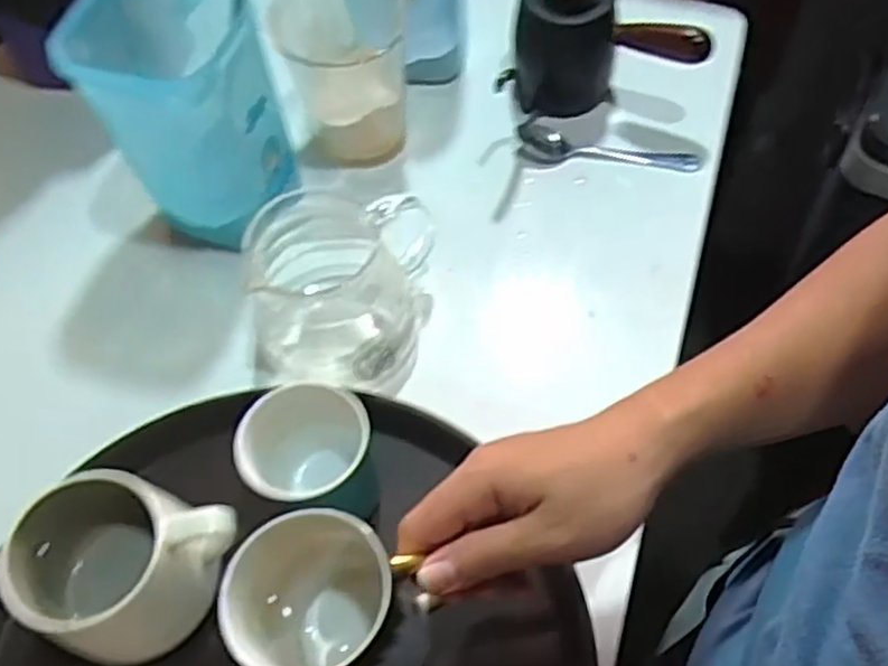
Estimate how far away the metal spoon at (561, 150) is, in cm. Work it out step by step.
Opposite edges: (515, 130), (700, 169)
True size parallel to the image plane ≈ 14.3 cm
Apparent size = √((700 - 515)² + (169 - 130)²) = 189 px
Focal length ≈ 780 px
Distance = focal length · true size / apparent size = 780 · 14.3 / 189 = 59.0 cm
